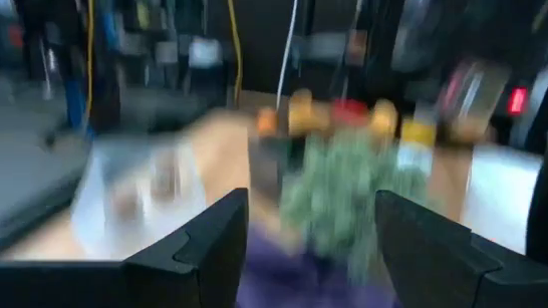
How much farther into the scene does pixel <101, 65> lie than pixel <354, 275>? Reply in plain English.
The difference in camera distance, pixel <101, 65> minus pixel <354, 275>, is 246.5 cm.
between pixel <263, 265> and pixel <127, 237> which is further from camera
Reply in plain English.
Seen from the camera, of pixel <263, 265> and pixel <127, 237> the further one is pixel <127, 237>.
Pixel <101, 65> from pixel <354, 275>, distance? Reply in plain English.
The 3D distance between pixel <101, 65> and pixel <354, 275> comes to 303.5 cm.
Report the point-to-point distance between pixel <270, 87> and pixel <263, 265>. Reply in plain English.
Going straight from pixel <270, 87> to pixel <263, 265> covers 269.8 cm.
Estimate the camera's range to pixel <210, 252>. Reply in plain English.
In camera coordinates, pixel <210, 252> has a depth of 6.6 cm.
Estimate how far pixel <127, 237> lies from pixel <210, 252> in the physical scene. Reply in plain English.
A straight line from pixel <210, 252> to pixel <127, 237> would be 29.2 cm long.
What distance is pixel <270, 87> from the camera at? Reply in plain English.
Pixel <270, 87> has a depth from the camera of 286.1 cm.
